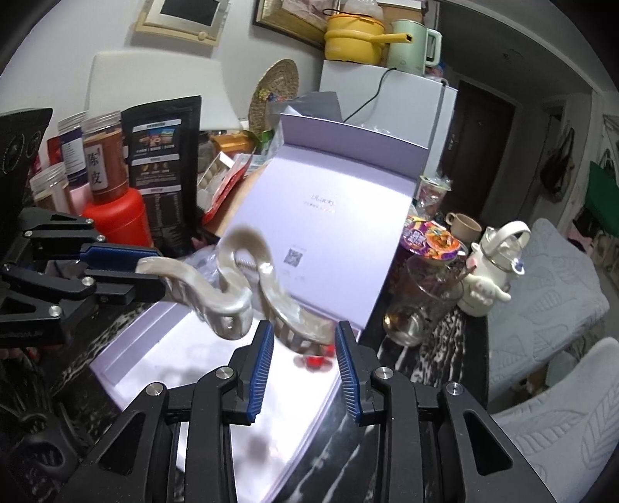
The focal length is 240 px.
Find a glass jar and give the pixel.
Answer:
[422, 306]

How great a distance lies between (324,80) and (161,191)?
0.77 meters

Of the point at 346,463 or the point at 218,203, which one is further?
the point at 218,203

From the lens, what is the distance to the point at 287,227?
308 millimetres

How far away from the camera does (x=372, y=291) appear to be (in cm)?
26.3

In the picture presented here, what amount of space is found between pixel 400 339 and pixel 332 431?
161 mm

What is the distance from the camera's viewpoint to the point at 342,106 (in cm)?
77.0

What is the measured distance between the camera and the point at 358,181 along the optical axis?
0.32 meters

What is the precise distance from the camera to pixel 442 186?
0.56 m

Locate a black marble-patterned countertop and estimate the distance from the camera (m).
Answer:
[422,348], 0.303 m

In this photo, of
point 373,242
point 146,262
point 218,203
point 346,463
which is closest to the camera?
point 146,262

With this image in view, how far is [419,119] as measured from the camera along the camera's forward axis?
67.6 centimetres

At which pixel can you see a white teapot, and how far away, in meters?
[491,271], 0.306 meters

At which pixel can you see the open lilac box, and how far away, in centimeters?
(348,240), 28.9 centimeters

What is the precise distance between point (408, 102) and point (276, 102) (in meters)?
0.49

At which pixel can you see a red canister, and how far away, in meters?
(120, 220), 0.227 meters

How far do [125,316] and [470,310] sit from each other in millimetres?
573

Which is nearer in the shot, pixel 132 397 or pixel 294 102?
pixel 132 397

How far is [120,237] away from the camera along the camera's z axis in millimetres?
235

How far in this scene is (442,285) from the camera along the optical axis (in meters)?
0.28

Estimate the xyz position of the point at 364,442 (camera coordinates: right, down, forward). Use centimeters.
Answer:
(6.1, 20.4, 19.2)

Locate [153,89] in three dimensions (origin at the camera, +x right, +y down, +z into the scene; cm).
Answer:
(-32.0, -34.4, 32.9)
